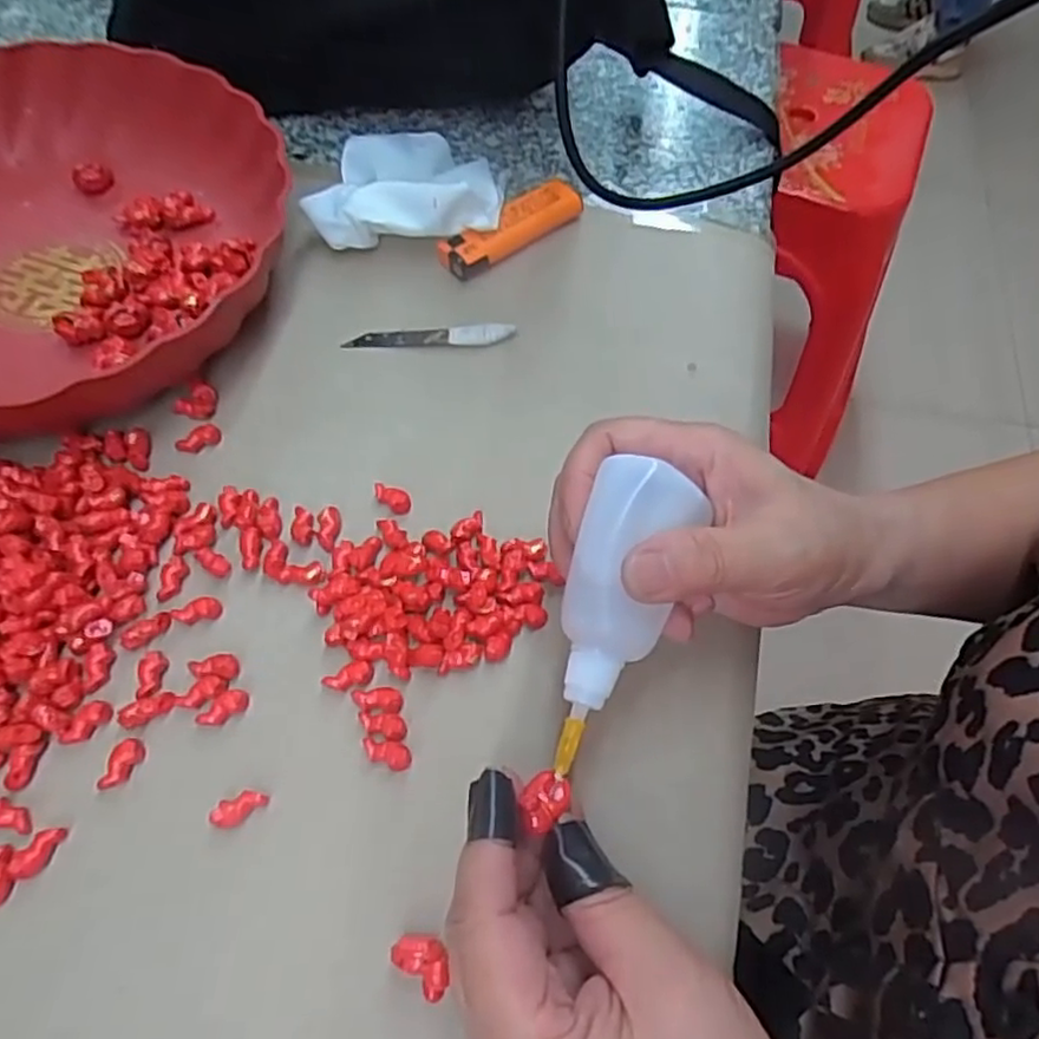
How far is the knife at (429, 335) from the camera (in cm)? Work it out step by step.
Opposite edges: (341, 345), (515, 333)
Physical size across the line of sight ≈ 8.5 cm
Apparent size = √((515 - 341)² + (345 - 333)²) = 174 px
Focal length ≈ 760 px
Depth = focal length × physical size / apparent size = 760 × 8.5 / 174 = 37.1 cm
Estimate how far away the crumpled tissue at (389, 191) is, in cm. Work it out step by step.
Opposite edges: (300, 205), (494, 177)
Physical size across the line of sight ≈ 10.4 cm
Apparent size = √((494 - 300)² + (205 - 177)²) = 196 px
Depth = focal length × physical size / apparent size = 760 × 10.4 / 196 = 40.3 cm
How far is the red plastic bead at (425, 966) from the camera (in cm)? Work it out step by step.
Opposite edges: (430, 934), (430, 1003)
Physical size across the line of sight ≈ 2.1 cm
Apparent size = 1003 - 934 = 69 px
Depth = focal length × physical size / apparent size = 760 × 2.1 / 69 = 23.1 cm
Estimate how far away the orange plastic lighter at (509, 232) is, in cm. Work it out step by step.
Opposite edges: (443, 265), (575, 189)
Physical size across the line of sight ≈ 8.0 cm
Apparent size = √((575 - 443)² + (265 - 189)²) = 152 px
Depth = focal length × physical size / apparent size = 760 × 8.0 / 152 = 40.0 cm
